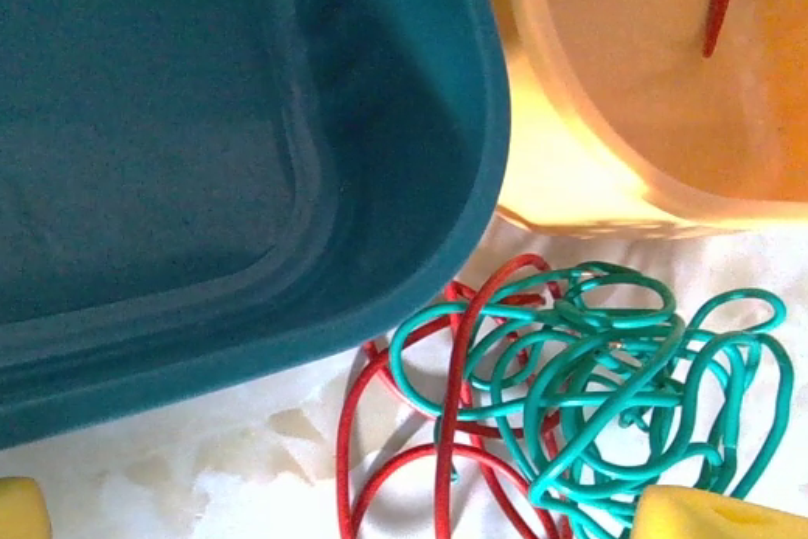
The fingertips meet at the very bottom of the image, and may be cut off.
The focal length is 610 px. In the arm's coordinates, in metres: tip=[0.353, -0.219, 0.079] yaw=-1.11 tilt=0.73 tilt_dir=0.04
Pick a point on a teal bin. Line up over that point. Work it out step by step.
Teal bin: pixel (170, 154)
Where the gripper would land: (248, 475)
Error right in the image ≈ -0.024 m
Error up in the image ≈ 0.080 m
Image right, in the arm's axes = (cos(yaw), sin(yaw)) = (cos(-1.11), sin(-1.11)) = (0.445, -0.896)
Image up, in the arm's axes = (-sin(yaw), cos(yaw)) = (0.896, 0.445)
Move = error right · image right + error up · image up = -0.024 · (0.445, -0.896) + 0.080 · (0.896, 0.445) = (0.061, 0.057) m
Target = tip + move = (0.353, -0.219) + (0.061, 0.057) = (0.414, -0.162) m
Distance to move = √(0.061² + 0.057²) = 0.083 m
Lined up already (within 0.02 m)? 0.083 ≥ 0.02, so no
